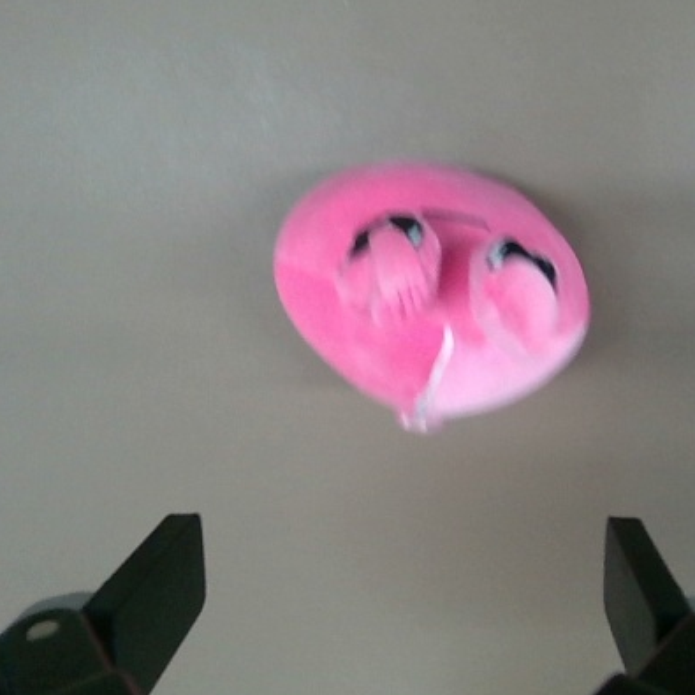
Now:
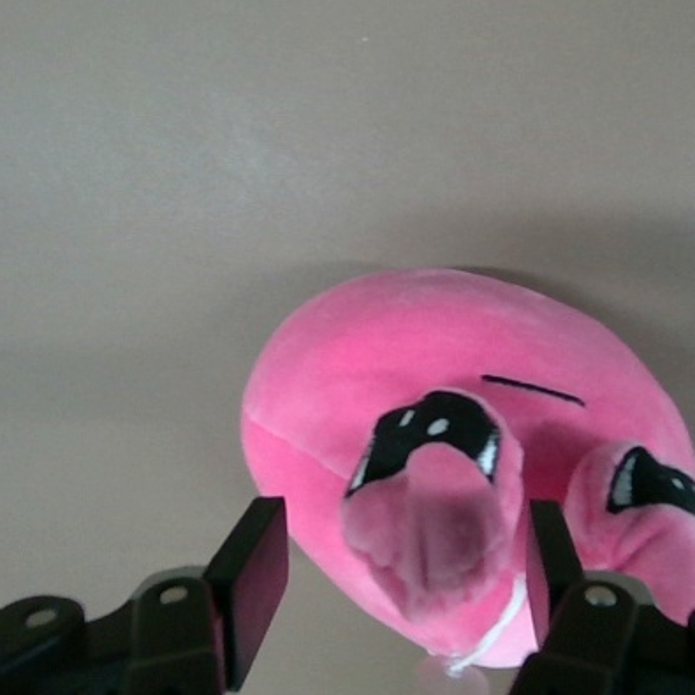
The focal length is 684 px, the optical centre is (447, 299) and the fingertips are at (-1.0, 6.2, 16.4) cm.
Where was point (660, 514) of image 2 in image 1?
[516, 268]
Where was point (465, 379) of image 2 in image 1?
[409, 210]
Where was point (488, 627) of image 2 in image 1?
[432, 362]
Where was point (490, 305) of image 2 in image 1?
[432, 173]
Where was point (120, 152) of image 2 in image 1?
[174, 96]
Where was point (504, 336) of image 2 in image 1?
[433, 185]
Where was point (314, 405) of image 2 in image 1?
[320, 241]
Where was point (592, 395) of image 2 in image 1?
[494, 222]
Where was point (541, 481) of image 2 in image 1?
[458, 269]
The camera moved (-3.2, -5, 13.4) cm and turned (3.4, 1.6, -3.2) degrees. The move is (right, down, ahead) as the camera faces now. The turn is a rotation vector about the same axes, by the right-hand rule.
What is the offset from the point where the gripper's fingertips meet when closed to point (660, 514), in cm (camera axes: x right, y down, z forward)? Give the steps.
Match in image 1: (516, 268)
Lens distortion: small
With the camera's turn undone = (516, 268) rotated by (-3.4, -1.6, 3.2) degrees = (497, 312)
Parallax in y = 312 − 514 = -202 px
Pixels from centre = 312 − 299 = 13 px
Depth = (focal length × move down − pixels from centre × move ahead) / parallax = (684 × (-5) − 13 × 13.4) / (-202) = (-3420 − 174.2) / (-202) = -3594.2 / (-202) = 17.8 cm
Right of the camera = (x − centre x) × depth / focal length = (660 − 447) × 17.8 / 684 = 5.5 cm
Down from the camera = (y − centre y) × depth / focal length = (514 − 299) × 17.8 / 684 = 5.6 cm
Offset = (right, down, depth) − fingertips = (5.5, 5.6, 17.8) − (-1.0, 6.2, 16.4) = (6.5, -0.6, 1.4) cm
Between the fingers? no
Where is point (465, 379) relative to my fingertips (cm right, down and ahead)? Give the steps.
Match in image 1: (409, 210)
Lens distortion: small
With the camera's turn undone = (409, 210) rotated by (-3.4, -1.6, 3.2) degrees = (394, 248)
Parallax in y = 248 − 379 = -131 px
Pixels from centre = 248 − 299 = -51 px
Depth = (focal length × move down − pixels from centre × move ahead) / parallax = (684 × (-5) − (-51) × 13.4) / (-131) = (-3420 − (-683.4)) / (-131) = -2736.6 / (-131) = 20.9 cm
Right of the camera = (x − centre x) × depth / focal length = (465 − 447) × 20.9 / 684 = 0.5 cm
Down from the camera = (y − centre y) × depth / focal length = (379 − 299) × 20.9 / 684 = 2.4 cm
Offset = (right, down, depth) − fingertips = (0.5, 2.4, 20.9) − (-1.0, 6.2, 16.4) = (1.5, -3.8, 4.5) cm
Between the fingers? no
